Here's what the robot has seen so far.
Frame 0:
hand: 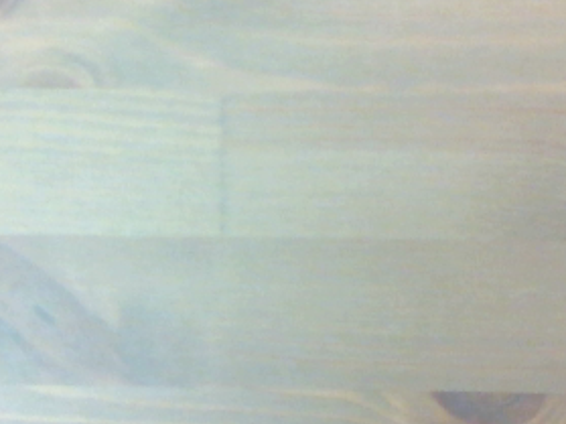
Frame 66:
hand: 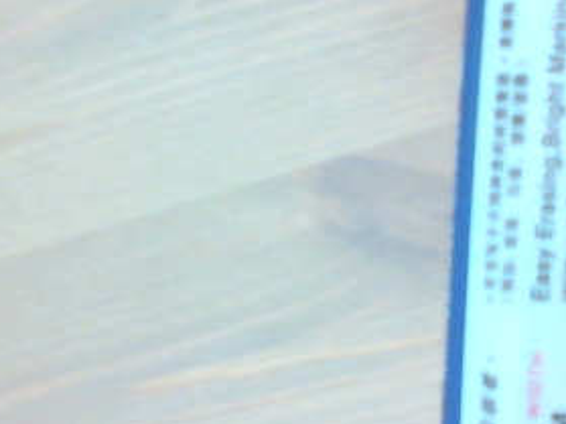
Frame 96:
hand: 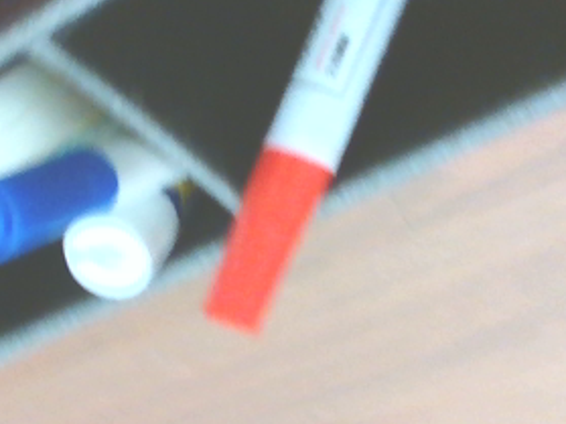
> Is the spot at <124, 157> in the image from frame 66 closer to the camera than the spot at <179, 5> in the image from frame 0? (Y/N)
Y
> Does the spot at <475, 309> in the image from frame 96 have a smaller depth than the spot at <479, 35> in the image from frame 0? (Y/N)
Y
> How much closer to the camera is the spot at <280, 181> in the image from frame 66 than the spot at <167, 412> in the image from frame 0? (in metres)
0.06 metres
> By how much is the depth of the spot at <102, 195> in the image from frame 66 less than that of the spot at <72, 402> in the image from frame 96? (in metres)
0.06 metres
